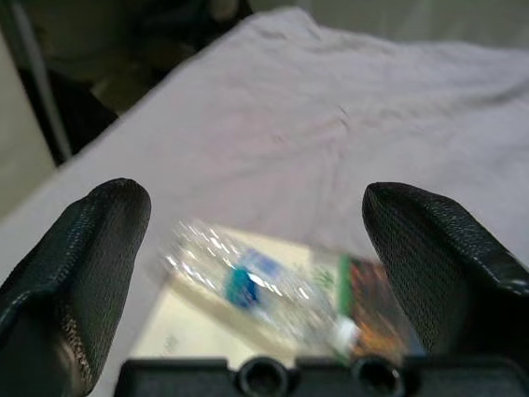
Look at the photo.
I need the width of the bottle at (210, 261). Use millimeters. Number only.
52
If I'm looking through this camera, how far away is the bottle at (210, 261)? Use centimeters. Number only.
41.0
